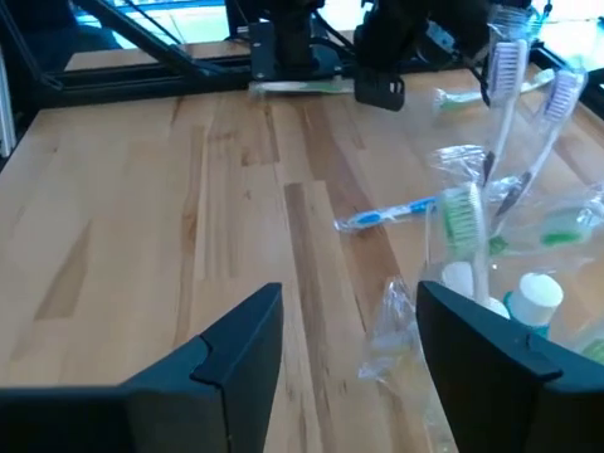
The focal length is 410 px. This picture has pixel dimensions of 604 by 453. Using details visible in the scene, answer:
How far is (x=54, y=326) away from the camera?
31.8 centimetres

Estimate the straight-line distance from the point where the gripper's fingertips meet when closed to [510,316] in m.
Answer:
0.15

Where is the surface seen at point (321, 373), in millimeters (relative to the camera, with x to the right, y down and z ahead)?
(14, 101, 281)

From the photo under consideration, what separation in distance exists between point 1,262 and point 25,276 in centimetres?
3.3

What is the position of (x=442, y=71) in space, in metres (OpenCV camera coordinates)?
(0.205, -0.227, 0.586)

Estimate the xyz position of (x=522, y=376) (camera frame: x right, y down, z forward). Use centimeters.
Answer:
(3.3, 2.3, 6.0)

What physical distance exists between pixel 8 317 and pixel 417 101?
493mm

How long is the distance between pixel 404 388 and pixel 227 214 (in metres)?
0.22

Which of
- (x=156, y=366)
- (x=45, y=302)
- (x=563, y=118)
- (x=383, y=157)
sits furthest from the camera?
(x=383, y=157)

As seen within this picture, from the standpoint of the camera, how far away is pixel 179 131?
0.50 metres

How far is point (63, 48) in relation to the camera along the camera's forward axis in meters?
0.62

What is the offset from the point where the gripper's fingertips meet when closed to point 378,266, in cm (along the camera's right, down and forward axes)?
(5.0, 1.5, 23.5)

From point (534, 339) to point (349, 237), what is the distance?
0.980ft

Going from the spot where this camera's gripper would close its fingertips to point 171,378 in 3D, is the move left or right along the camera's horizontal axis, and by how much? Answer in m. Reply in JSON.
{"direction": "left", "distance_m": 0.034}

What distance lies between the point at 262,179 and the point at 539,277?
0.941ft

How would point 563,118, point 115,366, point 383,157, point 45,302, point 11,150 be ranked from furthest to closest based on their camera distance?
point 11,150
point 383,157
point 45,302
point 115,366
point 563,118

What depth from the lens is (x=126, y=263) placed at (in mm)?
360

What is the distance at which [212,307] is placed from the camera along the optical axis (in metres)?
0.32

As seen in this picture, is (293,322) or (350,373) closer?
(350,373)

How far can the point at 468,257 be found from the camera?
174 mm

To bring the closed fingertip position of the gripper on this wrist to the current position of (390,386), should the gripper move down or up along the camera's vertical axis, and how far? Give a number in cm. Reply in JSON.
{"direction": "down", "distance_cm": 8.9}

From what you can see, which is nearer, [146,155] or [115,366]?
[115,366]

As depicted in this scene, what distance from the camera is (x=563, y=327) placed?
0.29 metres

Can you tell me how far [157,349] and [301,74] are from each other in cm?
40.3

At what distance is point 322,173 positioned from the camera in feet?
1.43

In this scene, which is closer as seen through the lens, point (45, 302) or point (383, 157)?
point (45, 302)

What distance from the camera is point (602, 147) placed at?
0.44 meters
